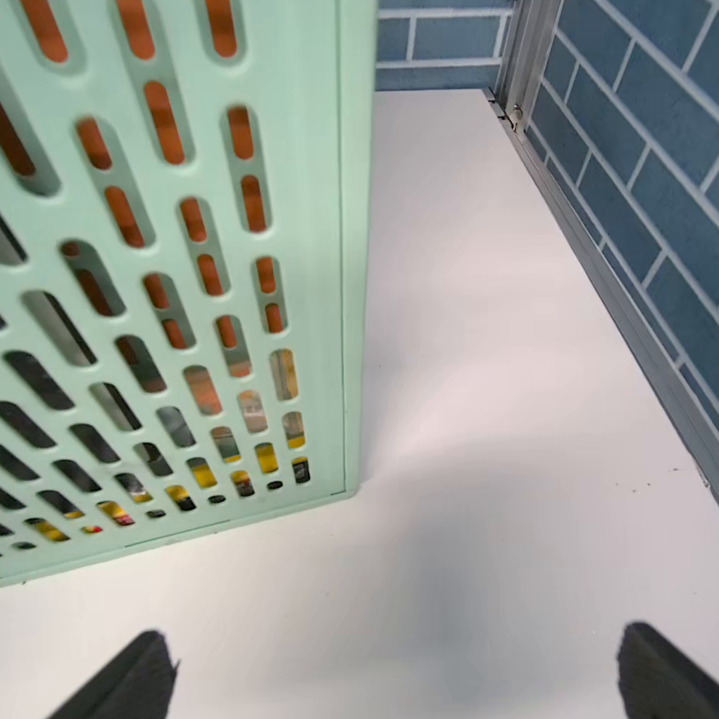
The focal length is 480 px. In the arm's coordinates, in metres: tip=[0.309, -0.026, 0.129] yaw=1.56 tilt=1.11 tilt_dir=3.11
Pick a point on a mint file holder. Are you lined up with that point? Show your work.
Mint file holder: at (5, 243)
Spot straight below the gripper: (369, 702)
Offset right in the image ~ -0.080 m
Offset up in the image ~ 0.059 m
Image right, in the arm's axes = (cos(yaw), sin(yaw)) = (cos(1.56), sin(1.56)) = (0.011, 1.000)
Image up, in the arm's axes = (-sin(yaw), cos(yaw)) = (-1.000, 0.011)
Move = offset right * image right + offset up * image up = -0.080 * (0.011, 1.000) + 0.059 * (-1.000, 0.011) = (-0.060, -0.079) m
Target = tip + move = (0.309, -0.026) + (-0.060, -0.079) = (0.249, -0.105) m
Distance to move = sqrt((-0.060)**2 + (-0.079)**2) = 0.099 m
Lined up (within 0.02 m)? 0.099 >= 0.02, so no
